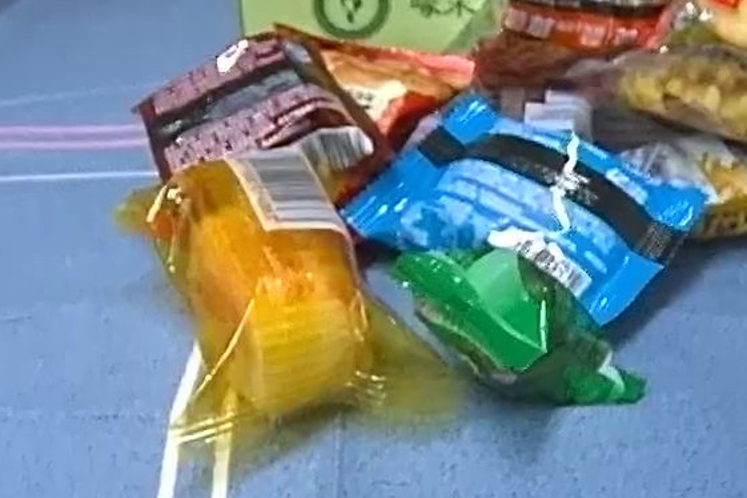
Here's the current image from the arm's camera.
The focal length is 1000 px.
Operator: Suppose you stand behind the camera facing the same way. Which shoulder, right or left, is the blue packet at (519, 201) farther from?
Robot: left
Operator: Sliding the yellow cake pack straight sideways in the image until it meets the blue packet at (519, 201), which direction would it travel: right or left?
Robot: right
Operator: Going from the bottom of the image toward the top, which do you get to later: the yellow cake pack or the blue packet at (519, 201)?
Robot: the blue packet
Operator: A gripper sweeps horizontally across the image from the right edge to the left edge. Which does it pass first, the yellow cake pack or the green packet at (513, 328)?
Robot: the green packet
